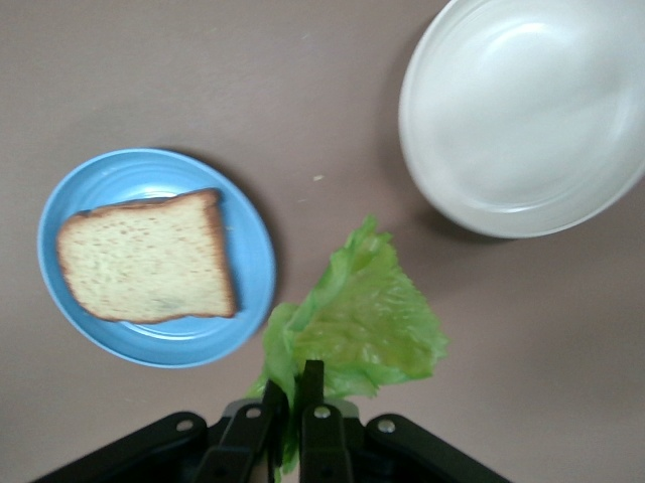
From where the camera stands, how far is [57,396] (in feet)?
1.356

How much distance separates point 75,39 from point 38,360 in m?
0.314

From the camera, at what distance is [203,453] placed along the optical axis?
10.7 cm

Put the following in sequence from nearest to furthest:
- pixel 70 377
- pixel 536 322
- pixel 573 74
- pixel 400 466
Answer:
pixel 400 466 < pixel 573 74 < pixel 536 322 < pixel 70 377

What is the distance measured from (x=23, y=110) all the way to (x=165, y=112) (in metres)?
0.120

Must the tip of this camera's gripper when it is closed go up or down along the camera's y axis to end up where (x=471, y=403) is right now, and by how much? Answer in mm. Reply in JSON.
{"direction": "down", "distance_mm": 108}

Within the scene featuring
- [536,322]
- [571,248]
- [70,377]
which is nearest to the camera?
[571,248]

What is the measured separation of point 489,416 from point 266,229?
305 mm

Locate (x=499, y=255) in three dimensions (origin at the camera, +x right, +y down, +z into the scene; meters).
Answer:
(0.159, 0.011, 0.354)

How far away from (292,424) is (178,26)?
0.306 metres

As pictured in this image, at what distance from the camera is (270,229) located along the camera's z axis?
0.353 m

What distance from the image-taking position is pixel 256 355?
1.291 ft

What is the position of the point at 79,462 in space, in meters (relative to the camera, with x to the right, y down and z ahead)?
(-0.061, 0.054, 0.095)

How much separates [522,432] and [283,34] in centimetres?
45.6

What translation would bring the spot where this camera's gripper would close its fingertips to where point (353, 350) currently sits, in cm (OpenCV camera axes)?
(2.3, -1.4, 0.1)

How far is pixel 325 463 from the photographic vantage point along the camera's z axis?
0.089 m

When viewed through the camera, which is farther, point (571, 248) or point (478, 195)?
point (571, 248)

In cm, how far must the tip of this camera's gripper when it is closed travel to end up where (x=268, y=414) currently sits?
4.7

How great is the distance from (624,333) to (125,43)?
1.705 feet

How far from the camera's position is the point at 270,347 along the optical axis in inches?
6.16

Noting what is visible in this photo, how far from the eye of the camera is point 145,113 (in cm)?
32.3

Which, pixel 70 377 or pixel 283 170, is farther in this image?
pixel 70 377

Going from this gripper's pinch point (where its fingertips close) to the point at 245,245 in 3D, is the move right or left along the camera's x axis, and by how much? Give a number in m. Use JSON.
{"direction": "left", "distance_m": 0.059}

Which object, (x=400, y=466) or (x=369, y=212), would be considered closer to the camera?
(x=400, y=466)

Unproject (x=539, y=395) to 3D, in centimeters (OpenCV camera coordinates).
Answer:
(22.3, 15.9, 40.2)

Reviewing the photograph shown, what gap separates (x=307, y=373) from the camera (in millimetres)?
145

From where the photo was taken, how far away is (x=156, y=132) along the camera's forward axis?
1.075ft
